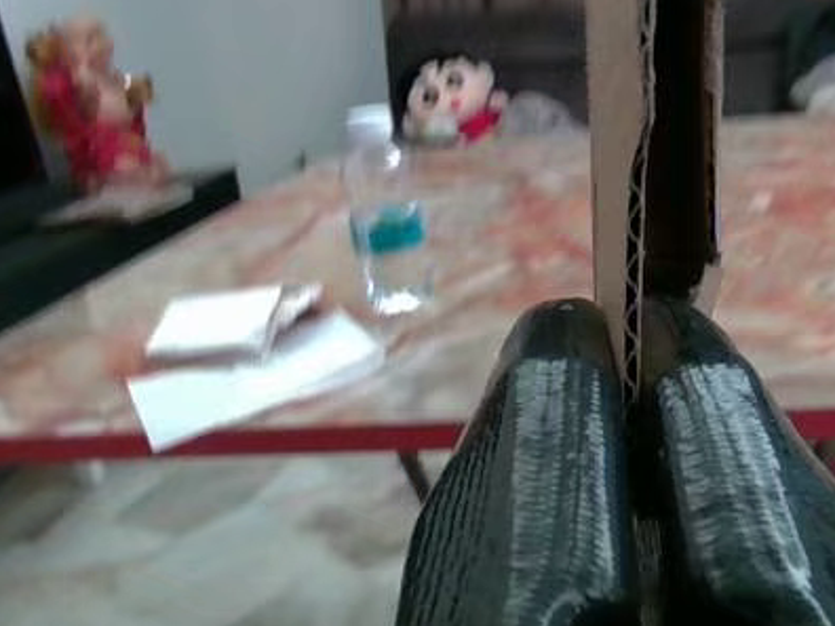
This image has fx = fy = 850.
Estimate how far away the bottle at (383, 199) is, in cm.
55.7
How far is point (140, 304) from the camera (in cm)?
67.2
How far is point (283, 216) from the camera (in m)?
0.907
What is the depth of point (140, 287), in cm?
71.9
